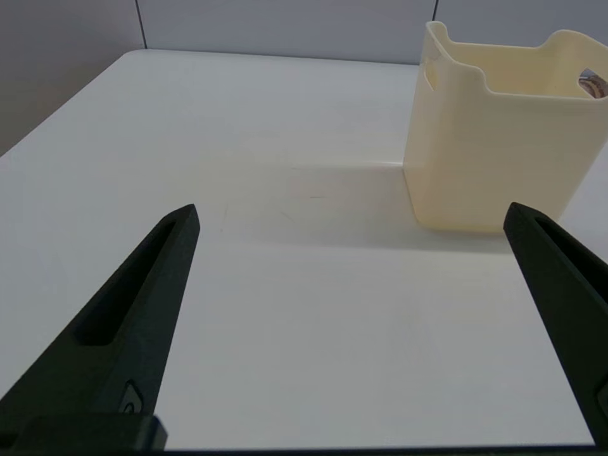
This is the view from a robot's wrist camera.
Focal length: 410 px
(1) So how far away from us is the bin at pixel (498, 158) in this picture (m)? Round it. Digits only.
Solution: 0.26
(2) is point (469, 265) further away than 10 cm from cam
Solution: Yes
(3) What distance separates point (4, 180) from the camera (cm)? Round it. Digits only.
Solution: 35
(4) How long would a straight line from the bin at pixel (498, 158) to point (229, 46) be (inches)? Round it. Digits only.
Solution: 18
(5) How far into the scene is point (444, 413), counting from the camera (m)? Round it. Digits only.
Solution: 0.20
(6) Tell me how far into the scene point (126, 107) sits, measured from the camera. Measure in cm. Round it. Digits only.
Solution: 45
